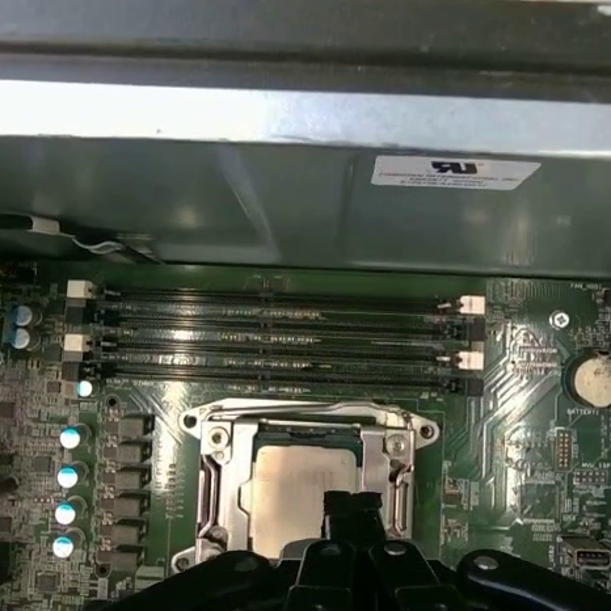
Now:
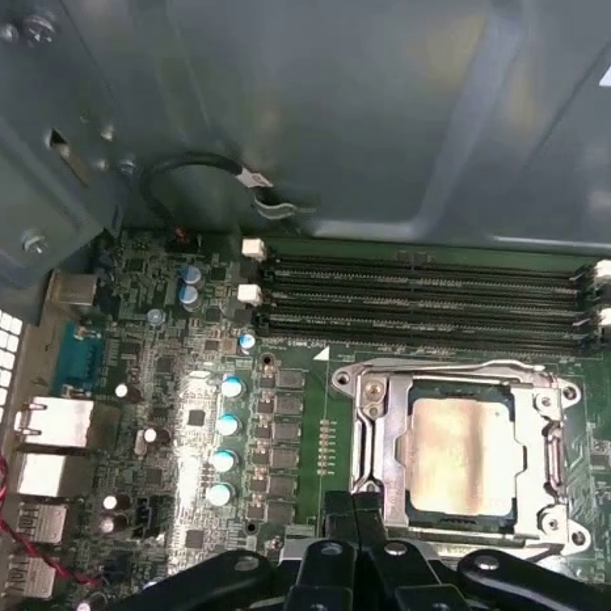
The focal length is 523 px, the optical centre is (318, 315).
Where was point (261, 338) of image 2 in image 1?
[105, 379]
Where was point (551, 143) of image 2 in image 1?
[357, 215]
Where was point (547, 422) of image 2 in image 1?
[396, 467]
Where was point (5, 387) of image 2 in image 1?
out of view
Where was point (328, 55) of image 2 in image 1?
[32, 156]
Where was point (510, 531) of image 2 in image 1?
hidden
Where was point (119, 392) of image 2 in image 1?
out of view
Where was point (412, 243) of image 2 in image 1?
[269, 265]
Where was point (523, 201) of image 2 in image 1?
[364, 244]
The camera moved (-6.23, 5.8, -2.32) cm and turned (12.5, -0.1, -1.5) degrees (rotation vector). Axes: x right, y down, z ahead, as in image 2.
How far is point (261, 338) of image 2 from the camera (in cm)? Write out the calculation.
Same point in image 1: (105, 379)
Lens distortion: small
Corrected for the turn = (105, 379) rotated by (-12.5, 0.1, 1.5) degrees = (92, 494)
Shift in x = 92 - 261 = -169 px
Pixels from centre = 92 - 318 = -226 px
Depth = (focal length * move right - pixels from centre * move ahead) / shift = (523 * (-6.23) - (-226) * (-2.32)) / (-169) = (-3258.29 - 524.32) / (-169) = -3782.61 / (-169) = 22.4 cm
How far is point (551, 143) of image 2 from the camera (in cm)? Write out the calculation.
Same point in image 1: (357, 215)
Lens distortion: small
Corrected for the turn = (357, 215) rotated by (-12.5, 0.1, 1.5) degrees = (358, 331)
Shift in x = 358 - 551 = -193 px
Pixels from centre = 358 - 318 = 40 px
Depth = (focal length * move right - pixels from centre * move ahead) / shift = (523 * (-6.23) - 40 * (-2.32)) / (-193) = (-3258.29 - (-92.8)) / (-193) = -3165.49 / (-193) = 16.4 cm
